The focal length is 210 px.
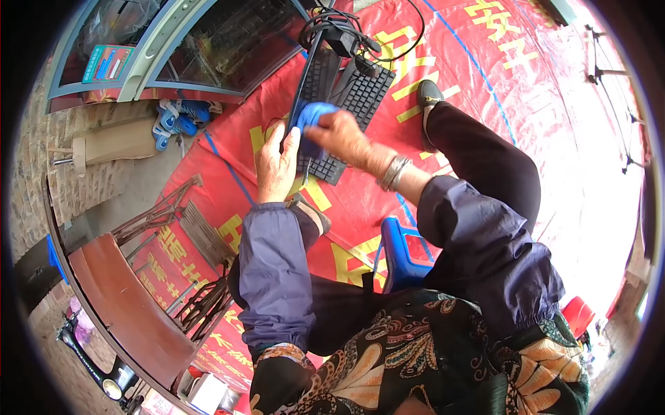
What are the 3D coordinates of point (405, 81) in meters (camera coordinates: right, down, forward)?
(0.229, -0.424, 0.575)

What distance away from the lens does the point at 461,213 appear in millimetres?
206

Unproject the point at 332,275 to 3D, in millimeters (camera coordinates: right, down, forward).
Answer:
(-14, 269, 858)

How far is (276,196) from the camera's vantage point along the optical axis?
29.6 centimetres

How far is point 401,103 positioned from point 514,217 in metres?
0.558

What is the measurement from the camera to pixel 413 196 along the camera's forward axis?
265mm

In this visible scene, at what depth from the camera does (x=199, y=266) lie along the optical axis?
1076 millimetres

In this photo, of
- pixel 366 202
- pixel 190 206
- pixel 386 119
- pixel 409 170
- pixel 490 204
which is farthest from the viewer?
pixel 190 206

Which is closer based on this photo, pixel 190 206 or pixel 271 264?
pixel 271 264

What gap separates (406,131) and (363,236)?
1.337 ft

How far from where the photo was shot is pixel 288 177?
0.985 feet

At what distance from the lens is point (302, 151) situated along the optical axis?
26.58 inches

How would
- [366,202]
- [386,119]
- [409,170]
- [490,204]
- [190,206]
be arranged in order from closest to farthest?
[490,204] < [409,170] < [386,119] < [366,202] < [190,206]

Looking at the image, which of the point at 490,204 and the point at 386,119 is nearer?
the point at 490,204

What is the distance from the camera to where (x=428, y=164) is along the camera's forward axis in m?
0.661

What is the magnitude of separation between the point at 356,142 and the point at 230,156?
65.7cm

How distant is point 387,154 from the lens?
0.276 m

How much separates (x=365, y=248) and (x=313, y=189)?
0.984ft

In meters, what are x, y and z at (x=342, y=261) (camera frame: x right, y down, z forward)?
(0.026, 0.208, 0.861)

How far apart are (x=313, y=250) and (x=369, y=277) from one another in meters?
0.452

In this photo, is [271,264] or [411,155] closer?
[271,264]

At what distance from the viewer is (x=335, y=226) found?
796mm

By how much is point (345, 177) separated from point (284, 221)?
463mm
